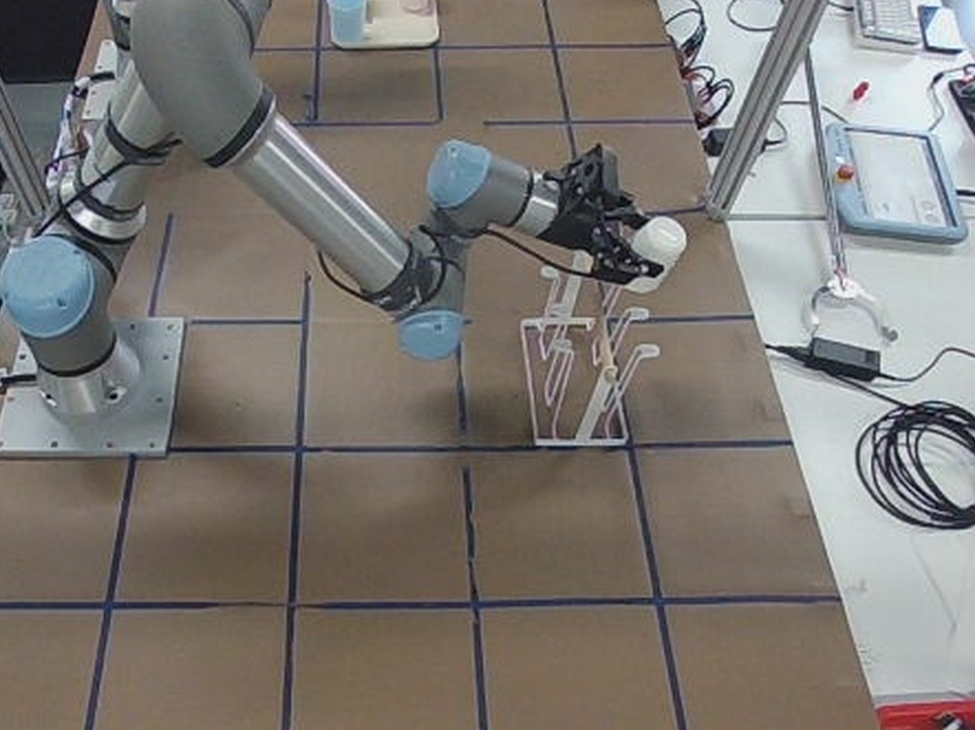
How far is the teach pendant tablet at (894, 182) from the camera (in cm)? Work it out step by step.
Endpoints: (832, 177), (955, 187)
True size ≈ 23.2 cm
Size in pixels = √((955 - 832)² + (187 - 177)²) = 123 px
Focal length ≈ 810 px
Depth = focal length × true size / size in pixels = 810 × 23.2 / 123 = 152.8 cm
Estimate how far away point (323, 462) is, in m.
1.172
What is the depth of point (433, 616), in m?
1.054
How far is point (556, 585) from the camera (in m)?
1.074
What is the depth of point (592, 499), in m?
1.138
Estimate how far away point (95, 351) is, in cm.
110.7
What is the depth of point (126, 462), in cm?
117.5
